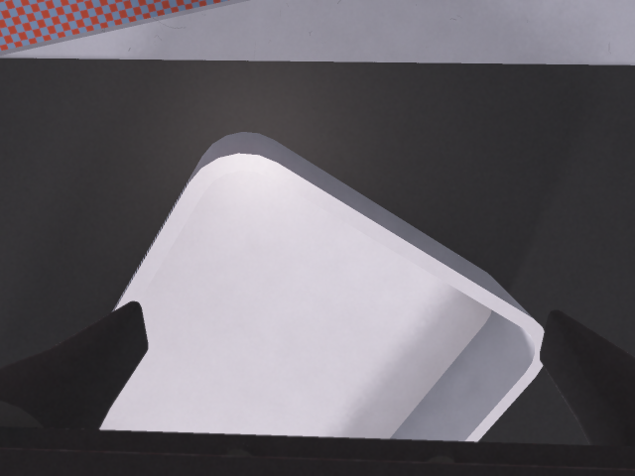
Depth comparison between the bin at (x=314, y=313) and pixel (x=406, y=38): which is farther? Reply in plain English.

Of the bin at (x=314, y=313) and pixel (x=406, y=38), the one sitting further away is the bin at (x=314, y=313).

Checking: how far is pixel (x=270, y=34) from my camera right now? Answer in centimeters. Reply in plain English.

In camera coordinates, pixel (x=270, y=34) has a depth of 23.1 cm.

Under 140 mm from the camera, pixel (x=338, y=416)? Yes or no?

No.

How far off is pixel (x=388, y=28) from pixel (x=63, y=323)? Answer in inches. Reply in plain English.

The actual distance between pixel (x=63, y=323) and pixel (x=388, y=28) is close to 9.0 in.

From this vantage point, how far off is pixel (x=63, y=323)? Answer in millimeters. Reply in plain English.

Measured from the camera, pixel (x=63, y=323) is 272 mm away.

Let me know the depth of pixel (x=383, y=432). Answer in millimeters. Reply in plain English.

From the lens, pixel (x=383, y=432) is about 322 mm away.

